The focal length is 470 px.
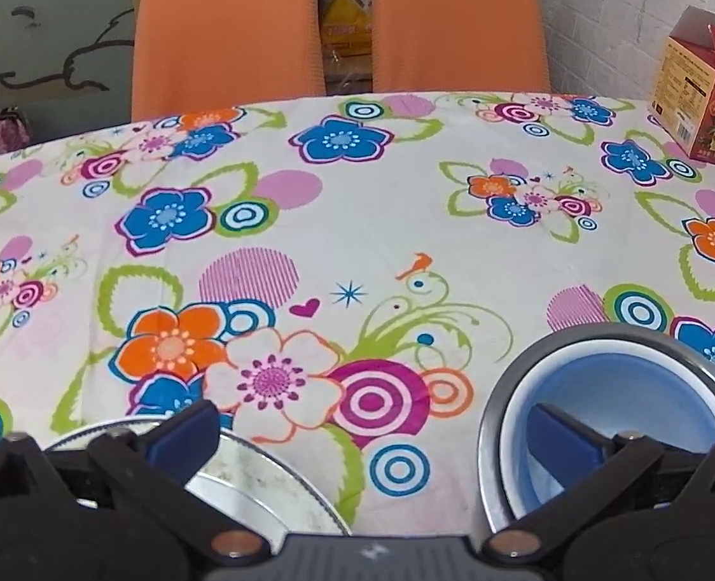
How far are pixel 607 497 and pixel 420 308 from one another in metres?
0.215

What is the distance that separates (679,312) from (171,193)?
1.304ft

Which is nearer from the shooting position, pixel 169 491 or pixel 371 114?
pixel 169 491

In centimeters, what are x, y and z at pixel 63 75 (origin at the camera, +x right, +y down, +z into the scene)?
(-96.2, -69.3, 120.7)

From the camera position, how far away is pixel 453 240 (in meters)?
0.322

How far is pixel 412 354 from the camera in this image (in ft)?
0.842

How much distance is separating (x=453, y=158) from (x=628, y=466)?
35.4cm

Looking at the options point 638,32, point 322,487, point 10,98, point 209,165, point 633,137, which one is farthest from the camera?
point 10,98

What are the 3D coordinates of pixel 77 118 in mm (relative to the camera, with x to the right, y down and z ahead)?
(-949, -574, 1321)

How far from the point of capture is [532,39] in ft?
2.803

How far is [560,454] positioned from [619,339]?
0.371 feet

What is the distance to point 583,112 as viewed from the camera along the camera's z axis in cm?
48.3

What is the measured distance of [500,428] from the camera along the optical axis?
0.578ft

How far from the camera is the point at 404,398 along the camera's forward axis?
0.778ft

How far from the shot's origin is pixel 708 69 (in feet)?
1.175

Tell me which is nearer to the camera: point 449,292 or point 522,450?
point 522,450

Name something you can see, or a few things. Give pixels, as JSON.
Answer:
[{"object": "white plate", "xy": [263, 494]}]

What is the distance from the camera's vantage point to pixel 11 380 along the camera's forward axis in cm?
23.7
